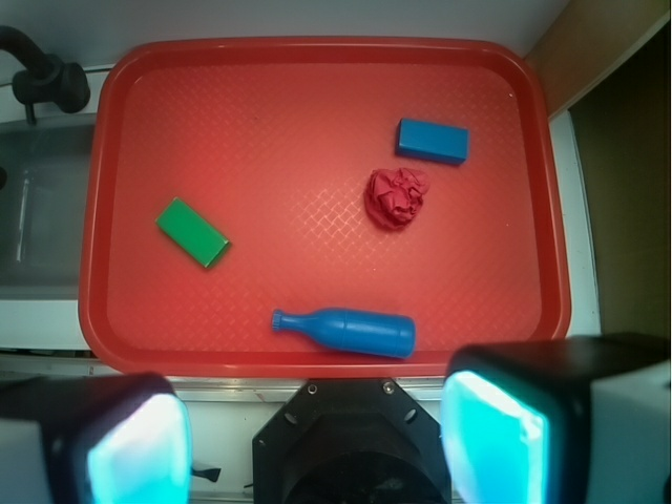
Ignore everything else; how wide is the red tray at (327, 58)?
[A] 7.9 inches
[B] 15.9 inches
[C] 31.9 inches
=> [B] 15.9 inches
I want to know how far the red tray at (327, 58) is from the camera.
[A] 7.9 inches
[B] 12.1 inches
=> [B] 12.1 inches
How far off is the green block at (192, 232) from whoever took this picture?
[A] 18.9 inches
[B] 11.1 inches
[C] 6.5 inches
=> [B] 11.1 inches
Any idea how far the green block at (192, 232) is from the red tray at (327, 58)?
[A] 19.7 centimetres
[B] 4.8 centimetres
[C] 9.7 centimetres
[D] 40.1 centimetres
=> [A] 19.7 centimetres
